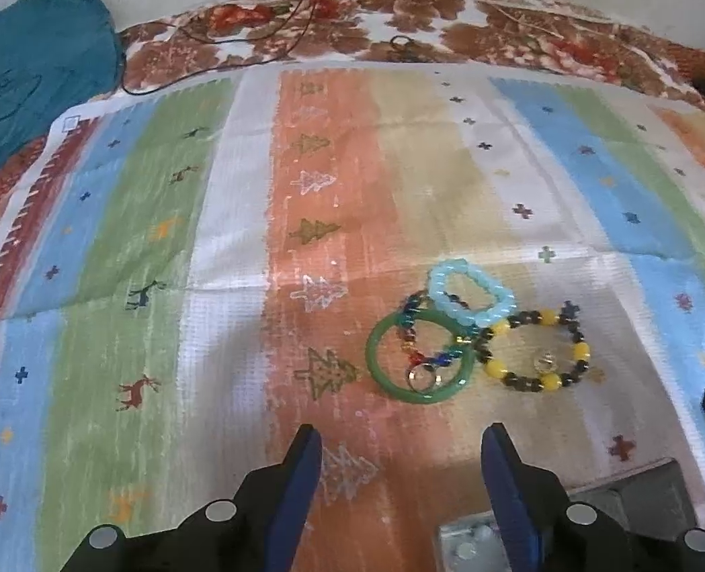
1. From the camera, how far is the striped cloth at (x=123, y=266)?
32.8 cm
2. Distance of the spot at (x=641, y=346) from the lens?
26.7 cm
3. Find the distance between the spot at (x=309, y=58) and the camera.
59.5 cm
